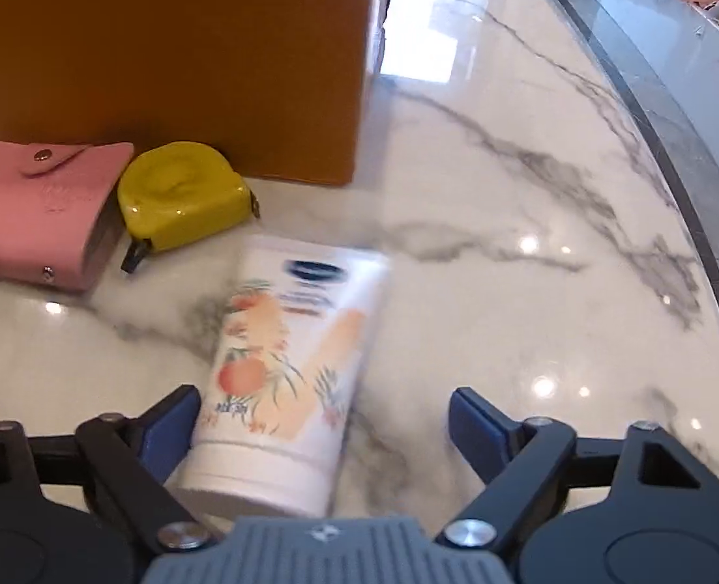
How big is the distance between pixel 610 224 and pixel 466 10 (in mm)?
272

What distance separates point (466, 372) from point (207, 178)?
0.129 meters

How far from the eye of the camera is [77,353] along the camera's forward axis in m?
0.162

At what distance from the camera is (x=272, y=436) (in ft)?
0.369

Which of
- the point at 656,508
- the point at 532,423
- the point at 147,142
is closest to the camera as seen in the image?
the point at 656,508

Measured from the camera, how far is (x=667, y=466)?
7.4 cm

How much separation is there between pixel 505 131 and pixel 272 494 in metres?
0.241

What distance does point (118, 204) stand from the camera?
0.201 m

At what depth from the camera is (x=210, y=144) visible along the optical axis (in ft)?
0.689

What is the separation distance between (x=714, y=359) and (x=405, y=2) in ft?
1.220

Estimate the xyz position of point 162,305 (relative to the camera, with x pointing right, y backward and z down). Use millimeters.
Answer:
(-76, -179, 5)

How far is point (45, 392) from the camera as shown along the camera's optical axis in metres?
0.151

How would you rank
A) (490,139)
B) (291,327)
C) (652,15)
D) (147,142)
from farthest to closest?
1. (652,15)
2. (490,139)
3. (147,142)
4. (291,327)

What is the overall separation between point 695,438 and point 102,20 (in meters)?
0.303

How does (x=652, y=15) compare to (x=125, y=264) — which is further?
(x=652, y=15)

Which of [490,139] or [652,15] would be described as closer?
[490,139]

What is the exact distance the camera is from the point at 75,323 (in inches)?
6.67

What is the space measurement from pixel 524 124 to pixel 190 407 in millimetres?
254

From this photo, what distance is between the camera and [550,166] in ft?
0.834

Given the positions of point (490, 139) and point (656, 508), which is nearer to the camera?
point (656, 508)

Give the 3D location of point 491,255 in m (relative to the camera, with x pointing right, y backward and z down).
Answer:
(0.058, -0.211, -0.016)

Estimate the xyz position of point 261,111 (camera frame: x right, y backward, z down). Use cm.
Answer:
(-4.1, -19.4, -7.6)

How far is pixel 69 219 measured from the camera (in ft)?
0.564
